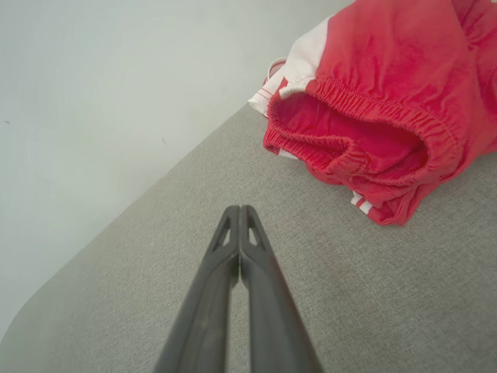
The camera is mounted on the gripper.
Query: How far from the camera would you say the spot at (3, 55) is, in centimetres? Leave out the unit.
Result: 41
Query: The spot at (62, 53) closer than 60 cm to the lens? True or false?
Result: true
Query: Determine whether the spot at (438, 260) is located at a distance greater than 6 cm from the camera. True or false?
Result: true
